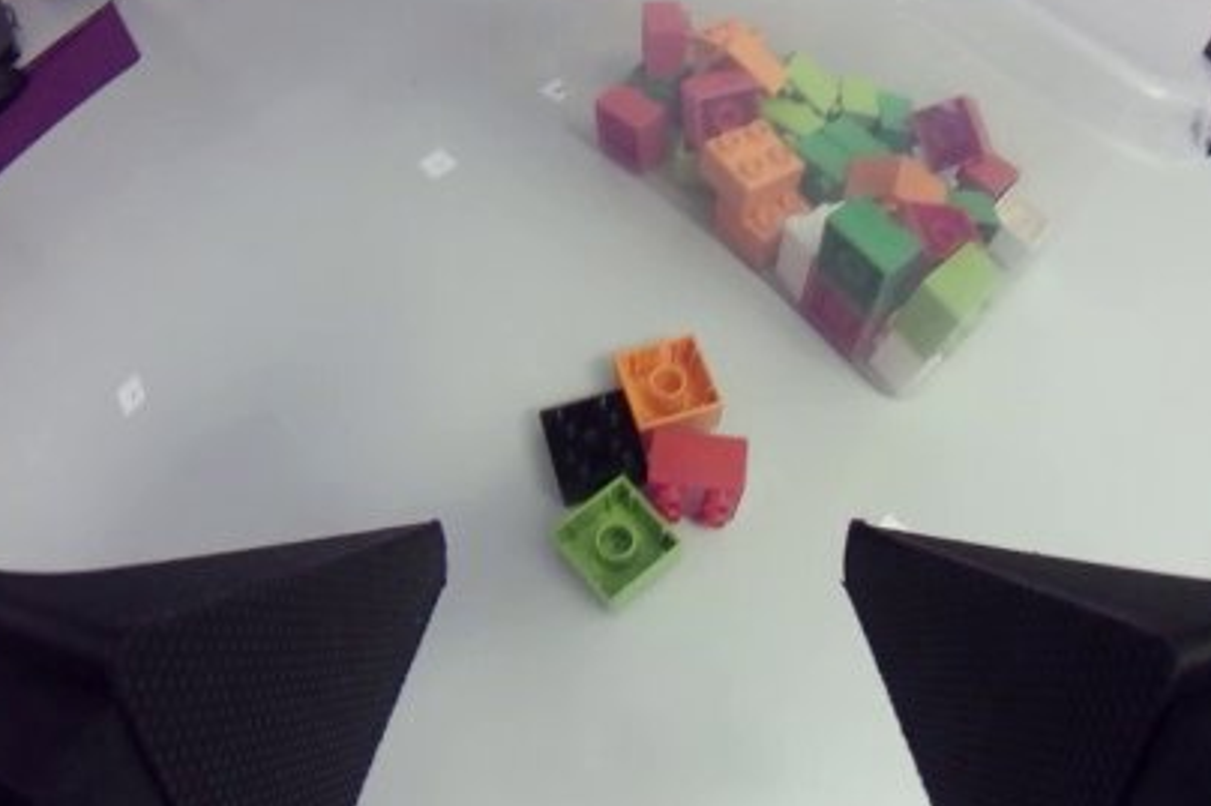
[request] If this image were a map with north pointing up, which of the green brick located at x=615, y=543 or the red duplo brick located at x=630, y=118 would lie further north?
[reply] the red duplo brick
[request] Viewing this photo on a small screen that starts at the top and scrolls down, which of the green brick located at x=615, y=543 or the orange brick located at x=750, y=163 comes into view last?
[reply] the green brick
